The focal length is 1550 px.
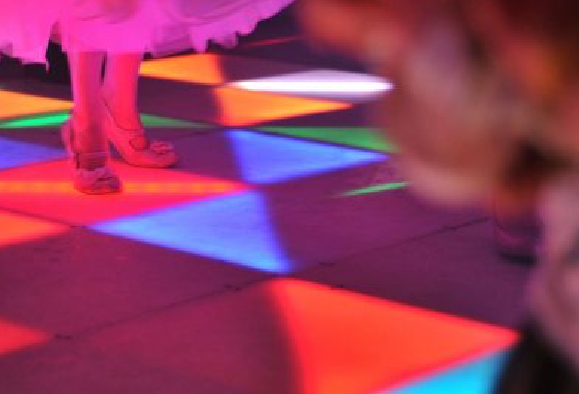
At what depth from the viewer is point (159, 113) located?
3992mm

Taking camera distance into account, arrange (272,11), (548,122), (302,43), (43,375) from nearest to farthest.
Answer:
(548,122)
(43,375)
(272,11)
(302,43)

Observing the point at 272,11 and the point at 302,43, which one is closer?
the point at 272,11

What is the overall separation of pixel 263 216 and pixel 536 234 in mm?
559

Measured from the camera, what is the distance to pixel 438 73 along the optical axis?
81cm

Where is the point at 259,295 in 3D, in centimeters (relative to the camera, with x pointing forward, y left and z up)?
(246, 5, -16)

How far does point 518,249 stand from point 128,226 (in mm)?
725

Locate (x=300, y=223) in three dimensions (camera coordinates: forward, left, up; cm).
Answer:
(290, -2, -5)

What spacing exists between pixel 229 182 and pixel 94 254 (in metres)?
0.61

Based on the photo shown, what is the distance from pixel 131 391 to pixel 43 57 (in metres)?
1.23

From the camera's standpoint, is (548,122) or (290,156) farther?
(290,156)

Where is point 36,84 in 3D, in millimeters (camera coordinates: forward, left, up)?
(4409, 724, 323)

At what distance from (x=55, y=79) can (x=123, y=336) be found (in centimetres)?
227

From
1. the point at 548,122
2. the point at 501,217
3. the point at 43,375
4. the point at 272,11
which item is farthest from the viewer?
the point at 272,11

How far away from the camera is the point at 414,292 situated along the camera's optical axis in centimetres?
250

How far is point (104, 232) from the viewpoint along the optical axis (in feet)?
9.29

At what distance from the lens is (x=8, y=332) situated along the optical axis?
7.49 feet

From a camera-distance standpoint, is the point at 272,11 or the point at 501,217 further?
the point at 272,11

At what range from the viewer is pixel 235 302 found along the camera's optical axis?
242cm

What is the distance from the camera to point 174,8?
3.09 metres

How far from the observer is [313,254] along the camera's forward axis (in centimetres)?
270

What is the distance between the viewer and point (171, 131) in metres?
3.76

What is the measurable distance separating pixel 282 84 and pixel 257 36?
41.0 inches
